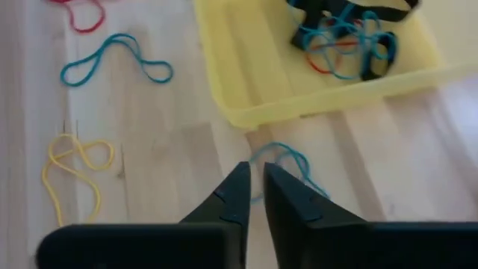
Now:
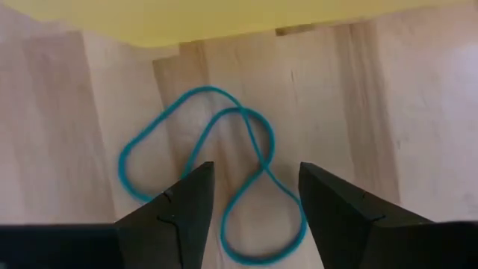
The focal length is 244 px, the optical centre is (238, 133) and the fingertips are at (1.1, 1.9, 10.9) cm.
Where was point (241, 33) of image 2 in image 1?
[285, 119]
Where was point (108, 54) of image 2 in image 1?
[223, 131]
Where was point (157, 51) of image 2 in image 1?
[246, 129]
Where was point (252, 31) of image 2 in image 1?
[290, 117]
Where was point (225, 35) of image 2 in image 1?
[278, 120]
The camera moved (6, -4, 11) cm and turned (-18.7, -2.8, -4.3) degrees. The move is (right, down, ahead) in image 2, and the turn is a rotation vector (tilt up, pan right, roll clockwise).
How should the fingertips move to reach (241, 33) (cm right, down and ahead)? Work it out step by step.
In image 1: (285, 119)
Lens distortion: small
With the camera's turn undone = (285, 119) rotated by (18.7, 2.8, 4.3) degrees = (306, 38)
Disparity in x = 306 - 241 = 65 px
Pixels from centre = 306 - 238 = 68 px
Depth = (focal length * move right - pixels from centre * move ahead) / disparity = (244 * 6 - 68 * 11) / 65 = (1464 - 748) / 65 = 716 / 65 = 11.0 cm
Right of the camera = (x - centre x) * depth / focal length = (241 - 238) * 11.0 / 244 = 0.1 cm
Down from the camera = (y - centre y) * depth / focal length = (33 - 133) * 11.0 / 244 = -4.5 cm
Offset = (right, down, depth) - fingertips = (0.1, -4.5, 11.0) - (1.1, 1.9, 10.9) = (-1.0, -6.4, 0.1) cm
Would closing now pinch that exact spot? no
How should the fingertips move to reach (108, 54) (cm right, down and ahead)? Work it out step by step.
In image 1: (223, 131)
Lens distortion: small
With the camera's turn undone = (223, 131) rotated by (18.7, 2.8, 4.3) degrees = (238, 48)
Disparity in x = 238 - 108 = 130 px
Pixels from centre = 238 - 238 = 0 px
Depth = (focal length * move right - pixels from centre * move ahead) / disparity = (244 * 6 - 0 * 11) / 130 = (1464 - 0) / 130 = 1464 / 130 = 11.3 cm
Right of the camera = (x - centre x) * depth / focal length = (108 - 238) * 11.3 / 244 = -6.0 cm
Down from the camera = (y - centre y) * depth / focal length = (54 - 133) * 11.3 / 244 = -3.7 cm
Offset = (right, down, depth) - fingertips = (-6.0, -3.7, 11.3) - (1.1, 1.9, 10.9) = (-7.1, -5.6, 0.4) cm
Would closing now pinch that exact spot? no
